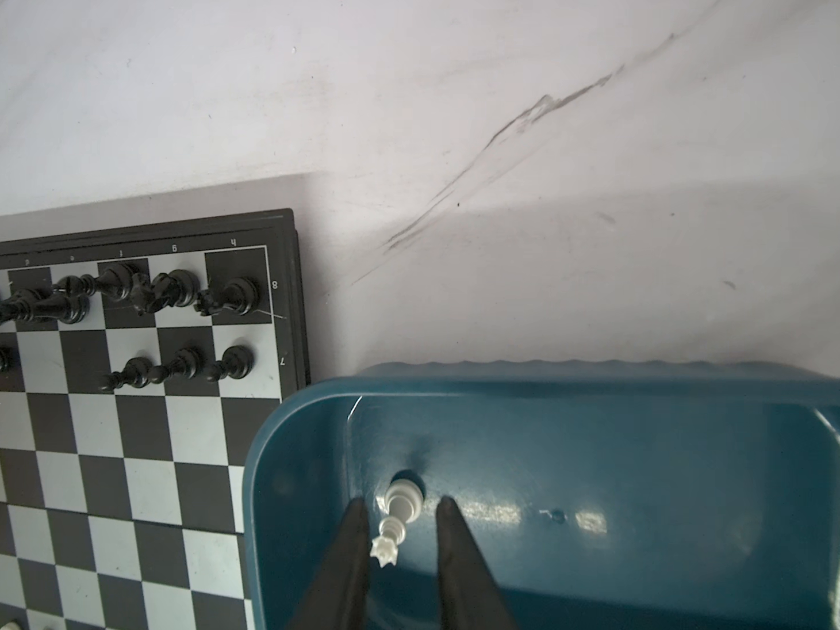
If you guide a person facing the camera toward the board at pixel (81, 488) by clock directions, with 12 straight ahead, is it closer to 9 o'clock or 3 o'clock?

3 o'clock

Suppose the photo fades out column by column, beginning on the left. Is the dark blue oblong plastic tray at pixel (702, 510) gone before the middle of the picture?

no

